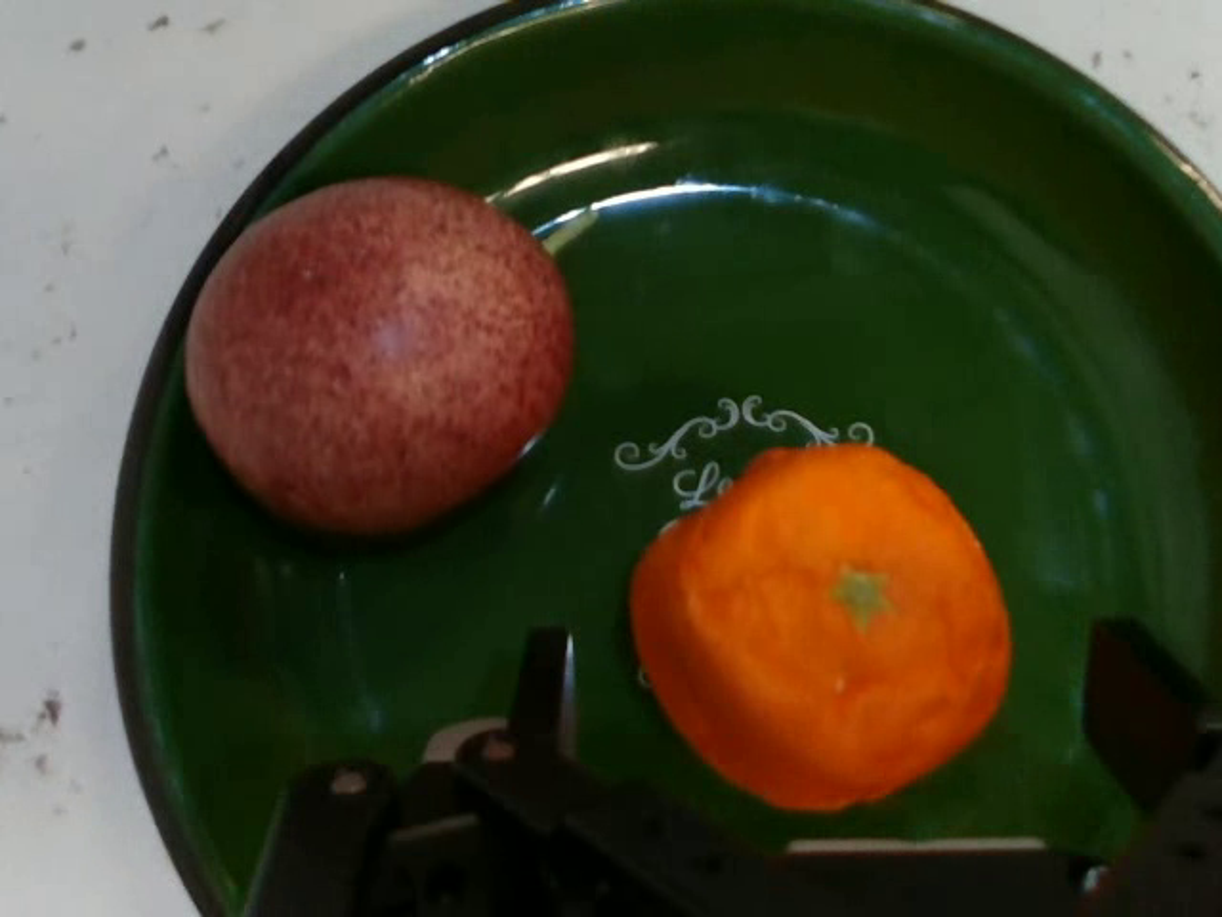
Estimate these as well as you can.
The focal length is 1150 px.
1. Does the mandarin seen at 821,619 have to shift right or left so it's in the horizontal middle of the photo?
left
2. Using the wrist camera's axes, express the position of the mandarin seen at 821,619 relative to the red fruit seen at 379,352 as left/right, up/down and forward/back distances.
7 centimeters to the right, 4 centimeters down, 0 centimeters forward
3. Looking at this image, is the mandarin seen at 821,619 narrow enough for a gripper whose fingers open to 11 centimeters? Answer yes or no.
yes
4. Is the red fruit seen at 379,352 too wide to be grasped by fingers that can open only to 10 centimeters? Answer yes or no.
no
